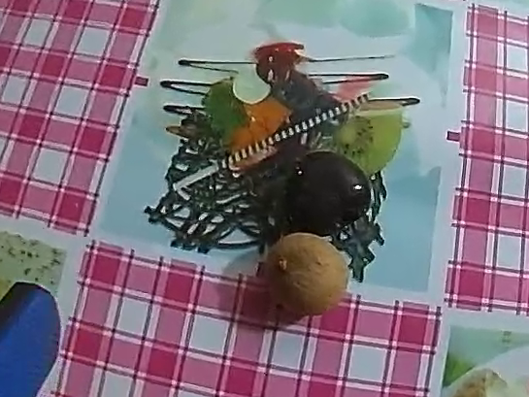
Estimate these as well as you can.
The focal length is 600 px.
Hey, how wide's the small brown kiwi located at x=304, y=268? Use a full sentence. The width of the small brown kiwi located at x=304, y=268 is 2.6 centimetres.
i need the depth for the small brown kiwi located at x=304, y=268
Use a full sentence. Looking through the camera, the small brown kiwi located at x=304, y=268 is about 17.3 centimetres away.
